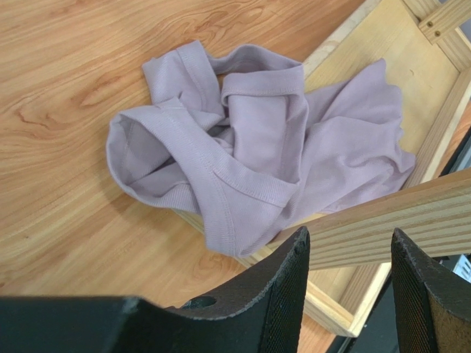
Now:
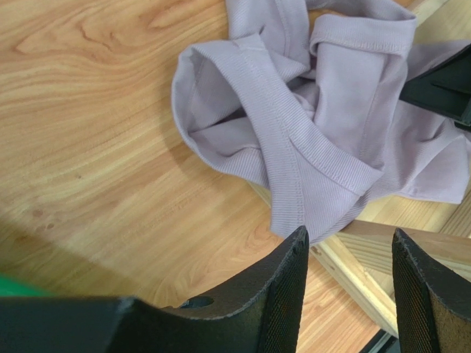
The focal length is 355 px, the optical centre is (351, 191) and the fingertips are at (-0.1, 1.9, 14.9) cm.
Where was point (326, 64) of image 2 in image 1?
[237, 110]
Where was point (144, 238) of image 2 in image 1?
[93, 283]
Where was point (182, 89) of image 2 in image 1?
[115, 150]
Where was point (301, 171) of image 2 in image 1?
[227, 195]
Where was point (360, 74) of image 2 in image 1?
[267, 115]
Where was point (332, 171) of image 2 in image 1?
[253, 191]
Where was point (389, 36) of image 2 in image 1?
[283, 81]
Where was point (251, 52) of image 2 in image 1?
[172, 110]
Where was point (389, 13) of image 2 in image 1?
[281, 64]
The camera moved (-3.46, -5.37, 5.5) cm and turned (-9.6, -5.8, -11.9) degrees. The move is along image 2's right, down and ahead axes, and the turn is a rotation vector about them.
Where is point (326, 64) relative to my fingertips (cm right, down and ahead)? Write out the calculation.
In image 1: (237, 110)
Lens distortion: small
With the camera's turn undone = (237, 110) rotated by (9.6, 5.8, 11.9) degrees = (296, 28)
Shift in y = 28 - 64 = -36 px
Pixels from centre = 28 - 191 = -163 px
Depth = (focal length * move down - pixels from centre * move ahead) / shift = (355 * (-5.37) - (-163) * 5.5) / (-36) = (-1906.35 - (-896.5)) / (-36) = -1009.85 / (-36) = 28.1 cm
Right of the camera = (x - centre x) * depth / focal length = (326 - 351) * 28.1 / 355 = -2.0 cm
Down from the camera = (y - centre y) * depth / focal length = (64 - 191) * 28.1 / 355 = -10.1 cm
Offset = (right, down, depth) - fingertips = (-2.0, -10.1, 28.1) - (-0.1, 1.9, 14.9) = (-1.9, -12.0, 13.2) cm
Between the fingers? no
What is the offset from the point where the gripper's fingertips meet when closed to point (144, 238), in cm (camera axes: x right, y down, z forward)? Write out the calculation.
In image 1: (93, 283)
Lens distortion: small
With the camera's turn undone = (93, 283) rotated by (9.6, 5.8, 11.9) degrees = (141, 171)
Shift in y = 171 - 238 = -67 px
Pixels from centre = 171 - 191 = -20 px
Depth = (focal length * move down - pixels from centre * move ahead) / shift = (355 * (-5.37) - (-20) * 5.5) / (-67) = (-1906.35 - (-110)) / (-67) = -1796.35 / (-67) = 26.8 cm
Right of the camera: about -15.8 cm
Down from the camera: about 3.6 cm
Offset = (right, down, depth) - fingertips = (-15.8, 3.6, 26.8) - (-0.1, 1.9, 14.9) = (-15.7, 1.7, 11.9) cm
Between the fingers? no
